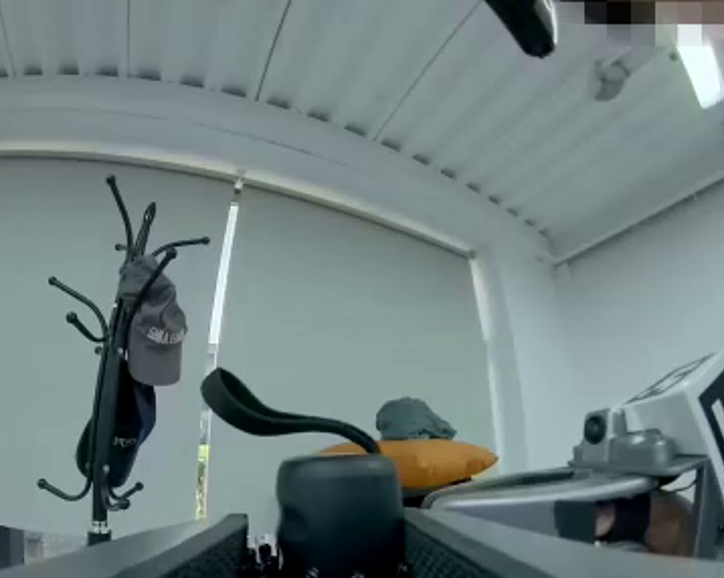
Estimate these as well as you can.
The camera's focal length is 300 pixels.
[request] Compared to the strap at (x=280, y=421), how much farther from the lens is the coat rack at (x=114, y=376) (metres)? Format: JSON
[reply] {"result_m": 0.39}
[request] The strap at (x=280, y=421) to the cap at (x=156, y=330), how far (metres)? Format: JSON
[reply] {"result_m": 0.59}
[request] How far does the camera sit from the cap at (x=156, y=330) (metres)? Format: JSON
[reply] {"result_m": 0.53}
